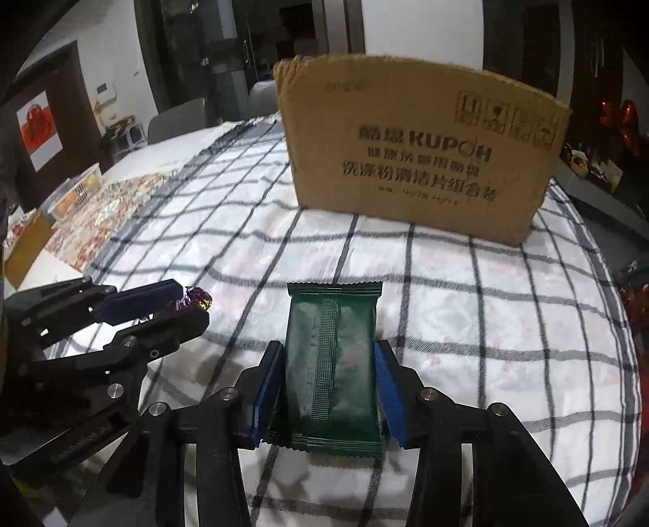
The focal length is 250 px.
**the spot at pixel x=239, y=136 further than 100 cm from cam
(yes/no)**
No.

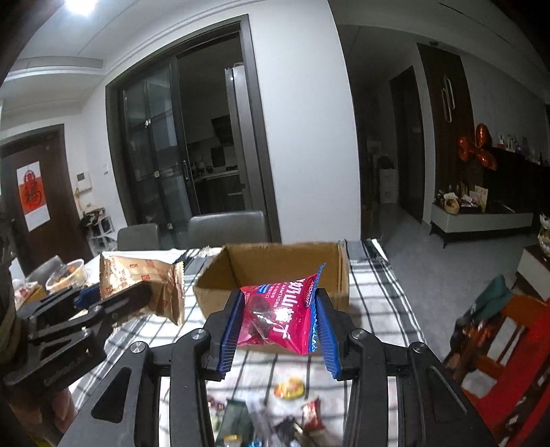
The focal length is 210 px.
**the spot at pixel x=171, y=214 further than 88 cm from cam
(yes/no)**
Yes.

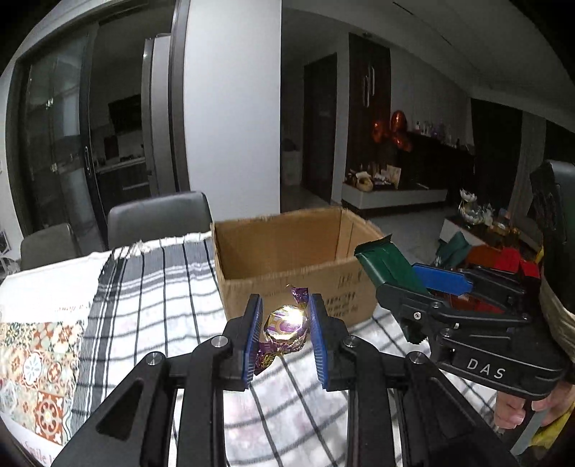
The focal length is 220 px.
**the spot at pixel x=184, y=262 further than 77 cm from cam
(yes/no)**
No.

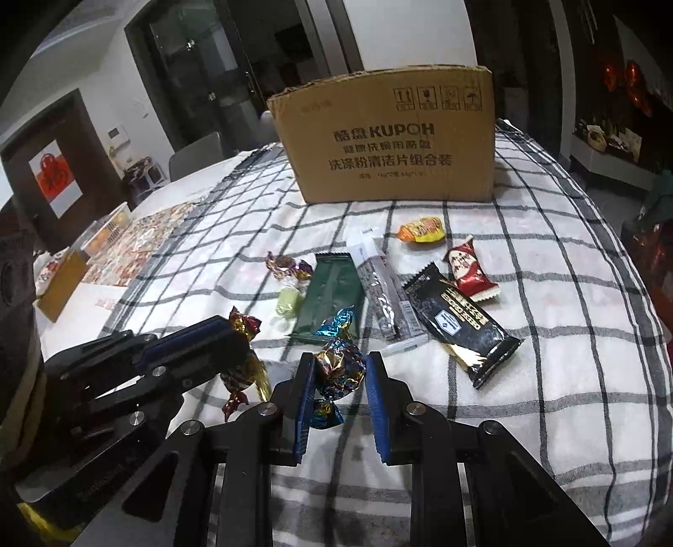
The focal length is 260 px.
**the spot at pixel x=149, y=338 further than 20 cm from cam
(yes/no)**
No.

